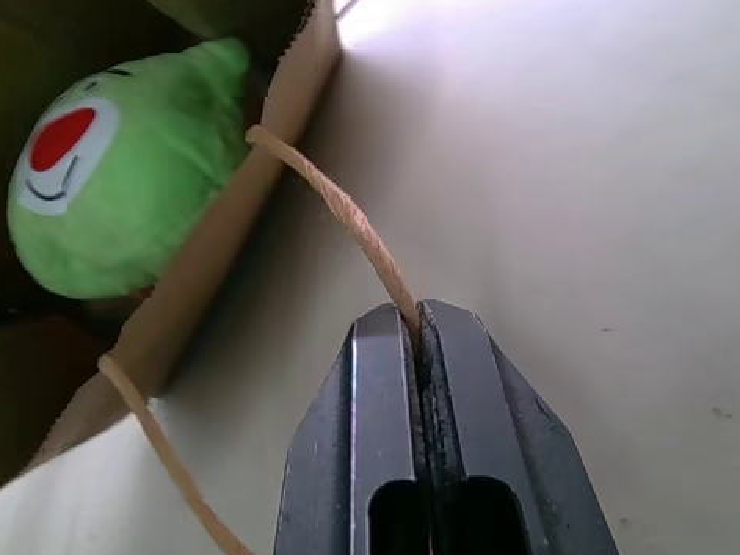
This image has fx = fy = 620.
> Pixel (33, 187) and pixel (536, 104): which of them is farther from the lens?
Pixel (33, 187) is deeper.
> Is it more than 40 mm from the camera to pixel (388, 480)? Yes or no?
yes
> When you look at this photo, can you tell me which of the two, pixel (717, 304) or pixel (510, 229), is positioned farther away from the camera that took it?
Pixel (510, 229), it's more distant.
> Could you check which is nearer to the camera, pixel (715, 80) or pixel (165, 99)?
Looks like pixel (715, 80).
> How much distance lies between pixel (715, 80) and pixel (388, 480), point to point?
Close to 102 mm.
